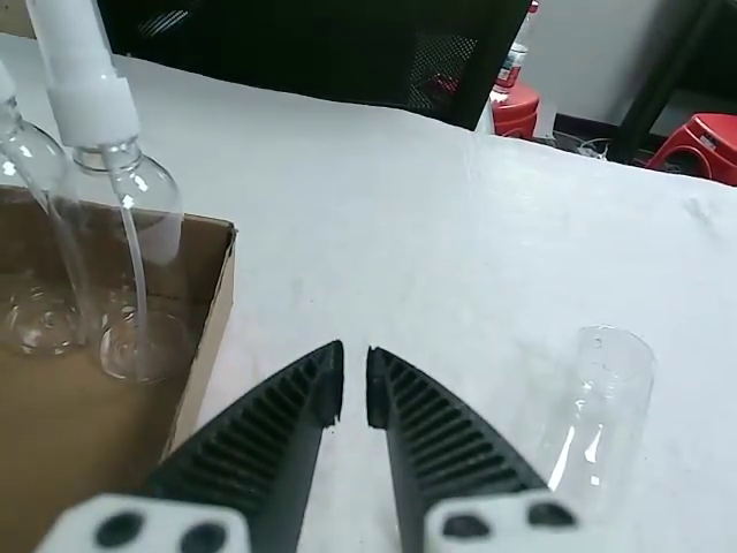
Find out if the spot at (717, 293) is farther than 0.2 m from the camera

yes

What's the spatial distance between the spot at (327, 499) and the spot at (557, 255)?

0.221 m

Work out how far the spot at (557, 255) is from the camera's viewpoint.

0.342 m

Of the spot at (230, 342) and the spot at (327, 499), which one is farther from the camera?

the spot at (230, 342)

Is the spot at (80, 302) less than 0.1 m out from the lens?

no

